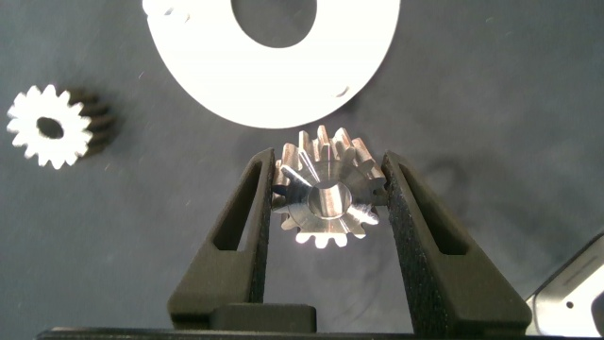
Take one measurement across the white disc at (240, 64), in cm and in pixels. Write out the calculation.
Actual span ≈ 12.2 cm
Endpoints: (165, 64), (380, 64)
Span in pixels = 380 - 165 = 215 px
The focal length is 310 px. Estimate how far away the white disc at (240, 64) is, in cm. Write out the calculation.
Depth = focal length * actual span / span in pixels = 310 * 12.2 / 215 = 17.6 cm
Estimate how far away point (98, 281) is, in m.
0.213
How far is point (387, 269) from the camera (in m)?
0.222
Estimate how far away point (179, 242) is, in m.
0.208
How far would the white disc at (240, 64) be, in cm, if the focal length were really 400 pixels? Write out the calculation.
Depth = focal length * actual span / span in pixels = 400 * 12.2 / 215 = 22.7 cm
